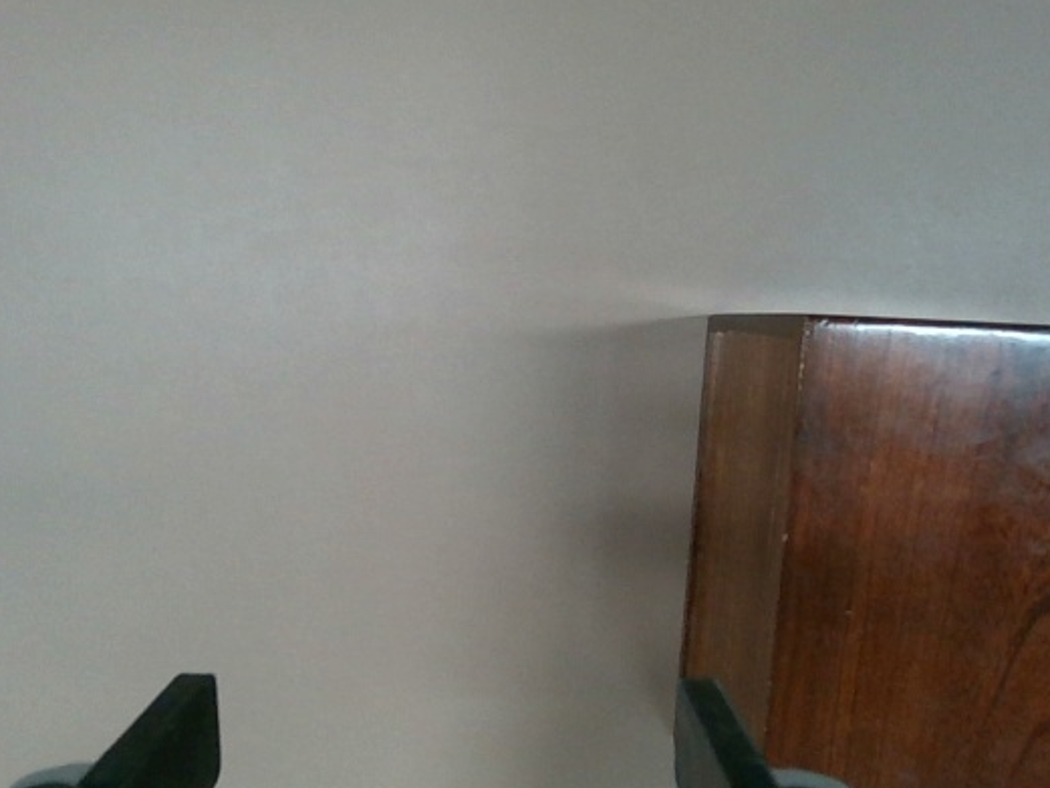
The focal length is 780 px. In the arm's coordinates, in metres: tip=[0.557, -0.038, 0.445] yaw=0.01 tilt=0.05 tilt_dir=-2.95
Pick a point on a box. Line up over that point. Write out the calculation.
Box: pixel (934, 577)
Spot straight below the gripper: (509, 447)
Error right in the image ≈ 0.224 m
Error up in the image ≈ -0.044 m
Image right, in the arm's axes = (cos(yaw), sin(yaw)) = (cos(0.01), sin(0.01)) = (1.000, 0.010)
Image up, in the arm's axes = (-sin(yaw), cos(yaw)) = (-0.010, 1.000)
Move = error right × image right + error up × image up = 0.224 × (1.000, 0.010) + (-0.044) × (-0.010, 1.000) = (0.224, -0.042) m
Goal = tip + move = (0.557, -0.038) + (0.224, -0.042) = (0.781, -0.080) m
Length of the move = √(0.224² + (-0.042)²) = 0.228 m
Lined up before the move (within 0.02 m)? 0.228 ≥ 0.02, so no
